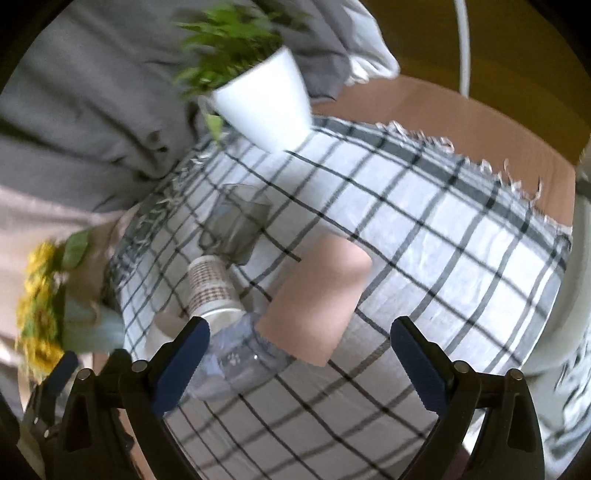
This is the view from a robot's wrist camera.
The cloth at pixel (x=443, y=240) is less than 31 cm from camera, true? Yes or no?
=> Yes.
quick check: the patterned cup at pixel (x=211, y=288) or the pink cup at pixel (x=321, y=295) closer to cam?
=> pink cup
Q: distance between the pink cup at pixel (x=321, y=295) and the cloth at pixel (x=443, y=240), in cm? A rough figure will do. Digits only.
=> 15
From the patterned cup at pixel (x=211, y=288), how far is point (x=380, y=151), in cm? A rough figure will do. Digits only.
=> 27
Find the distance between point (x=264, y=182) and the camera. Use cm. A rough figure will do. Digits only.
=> 33
